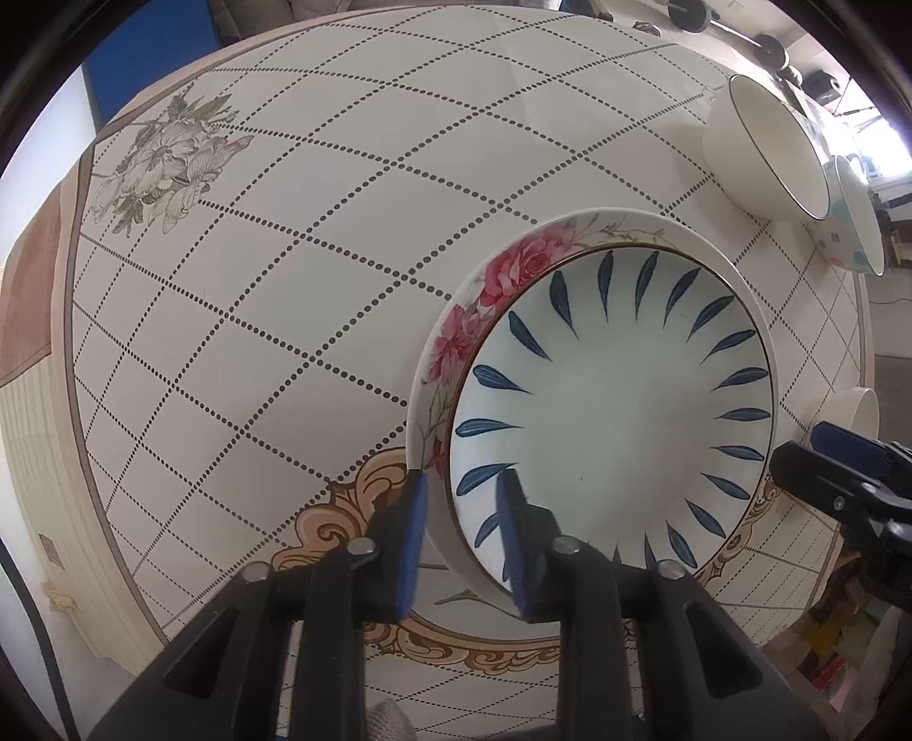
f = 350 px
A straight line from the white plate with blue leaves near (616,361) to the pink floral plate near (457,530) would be 10 cm long.
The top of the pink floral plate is 5 cm above the table.
